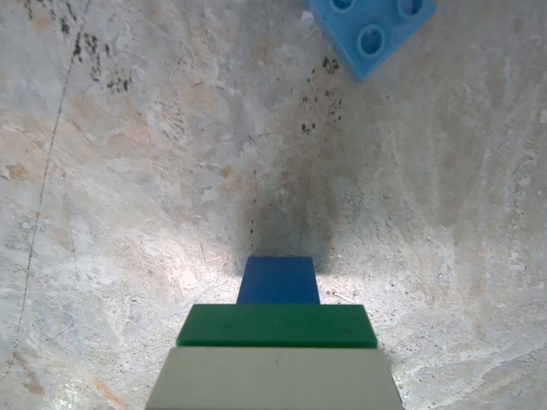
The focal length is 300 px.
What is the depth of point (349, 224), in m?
0.14
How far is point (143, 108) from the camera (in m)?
0.12
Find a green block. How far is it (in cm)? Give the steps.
Location: (219, 324)
Endpoints: (184, 324), (371, 326)
Size in the image = √((371 − 184)² + (326 − 324)²) = 187 px
Real size ≈ 6.2 cm
Distance = focal length × real size ÷ size in the image = 300 × 6.2 ÷ 187 = 9.9 cm
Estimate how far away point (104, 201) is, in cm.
13.4
